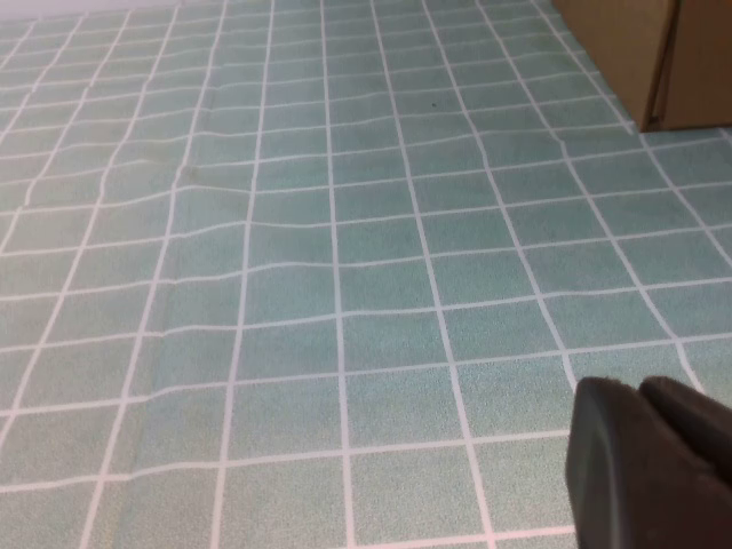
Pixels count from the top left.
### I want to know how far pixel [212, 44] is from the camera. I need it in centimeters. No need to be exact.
Roughly 63 cm.

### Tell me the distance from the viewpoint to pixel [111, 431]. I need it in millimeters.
Roughly 292 mm.

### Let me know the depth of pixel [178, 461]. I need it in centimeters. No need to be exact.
Roughly 28 cm.

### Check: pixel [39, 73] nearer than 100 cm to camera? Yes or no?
Yes.

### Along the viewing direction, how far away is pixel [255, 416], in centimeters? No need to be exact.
Roughly 29 cm.

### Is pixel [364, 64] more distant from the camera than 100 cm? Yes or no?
No.

